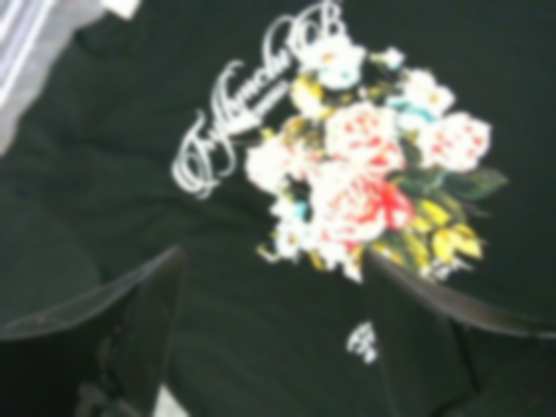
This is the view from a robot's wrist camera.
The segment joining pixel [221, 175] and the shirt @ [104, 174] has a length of 13.1 cm.
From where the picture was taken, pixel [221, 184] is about 32.5 cm away.
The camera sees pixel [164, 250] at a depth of 32.4 cm.
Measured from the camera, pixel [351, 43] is 32.1 cm away.
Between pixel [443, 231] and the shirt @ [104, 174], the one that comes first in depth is pixel [443, 231].
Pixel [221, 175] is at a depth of 32.7 cm.
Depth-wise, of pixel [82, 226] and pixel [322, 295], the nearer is pixel [322, 295].
